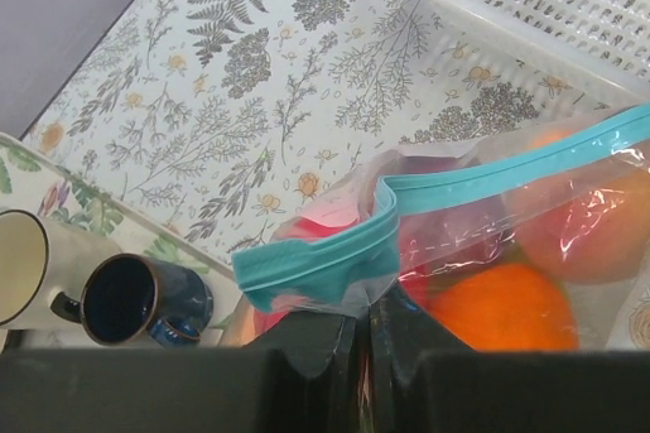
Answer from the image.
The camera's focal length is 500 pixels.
(1) If the light blue zip strip and the dark mug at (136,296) are sorted by x with reverse=False, which ends up last, the light blue zip strip or the dark mug?
Solution: the light blue zip strip
(2) Which side of the image centre is crowded by the dark mug, right or left?
Solution: left
(3) If a ripple spread out evenly in all directions from the camera, which object would it pass second, the dark mug or the light blue zip strip?
Solution: the dark mug
